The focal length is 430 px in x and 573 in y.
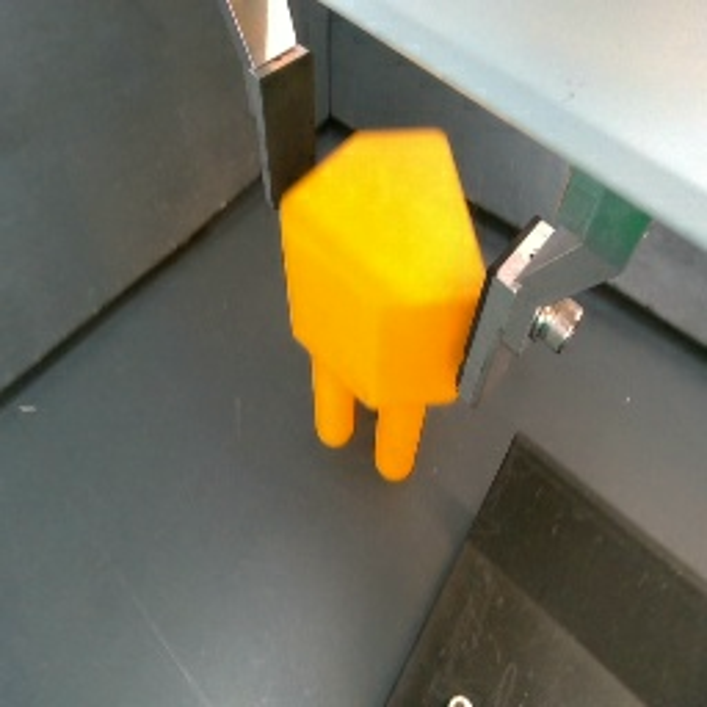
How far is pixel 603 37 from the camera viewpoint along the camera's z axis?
0.198ft

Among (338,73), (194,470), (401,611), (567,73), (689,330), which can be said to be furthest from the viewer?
(338,73)

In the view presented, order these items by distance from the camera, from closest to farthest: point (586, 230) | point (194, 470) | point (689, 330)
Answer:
point (586, 230) → point (194, 470) → point (689, 330)

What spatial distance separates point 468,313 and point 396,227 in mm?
29

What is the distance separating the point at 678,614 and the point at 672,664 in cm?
1.4

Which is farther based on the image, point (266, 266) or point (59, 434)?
point (266, 266)

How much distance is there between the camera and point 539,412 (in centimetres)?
22.0

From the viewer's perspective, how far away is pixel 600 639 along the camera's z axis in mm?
160

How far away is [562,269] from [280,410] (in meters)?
0.154

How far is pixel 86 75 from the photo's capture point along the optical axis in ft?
0.773

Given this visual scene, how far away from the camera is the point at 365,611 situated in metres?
0.176

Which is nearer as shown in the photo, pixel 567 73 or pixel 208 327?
pixel 567 73

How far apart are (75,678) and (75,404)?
0.326 feet

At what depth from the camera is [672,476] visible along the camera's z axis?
20.4 cm

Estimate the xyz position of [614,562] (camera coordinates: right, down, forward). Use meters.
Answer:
(0.099, 0.056, 0.157)

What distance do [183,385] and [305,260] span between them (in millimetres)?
122

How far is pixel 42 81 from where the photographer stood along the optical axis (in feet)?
0.735

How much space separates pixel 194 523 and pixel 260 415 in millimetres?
49

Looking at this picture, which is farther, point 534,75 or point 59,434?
point 59,434

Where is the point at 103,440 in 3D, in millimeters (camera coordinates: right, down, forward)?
(-119, 31, 211)

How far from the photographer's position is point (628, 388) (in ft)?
0.743

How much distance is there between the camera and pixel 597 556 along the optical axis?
159 mm

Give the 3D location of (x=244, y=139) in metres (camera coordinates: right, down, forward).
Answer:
(-0.068, -0.110, 0.290)
